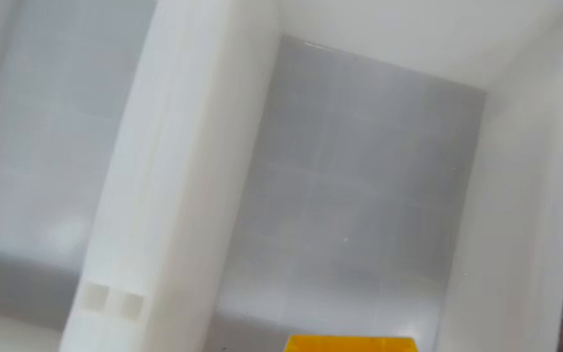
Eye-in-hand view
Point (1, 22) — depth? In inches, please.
8.6 in.
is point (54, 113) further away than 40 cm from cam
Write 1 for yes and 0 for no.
0
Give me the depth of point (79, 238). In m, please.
0.205 m.
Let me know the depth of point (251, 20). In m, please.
0.152 m.
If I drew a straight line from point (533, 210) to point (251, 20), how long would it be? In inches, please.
4.2 in.
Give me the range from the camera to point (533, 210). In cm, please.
12.1 cm.
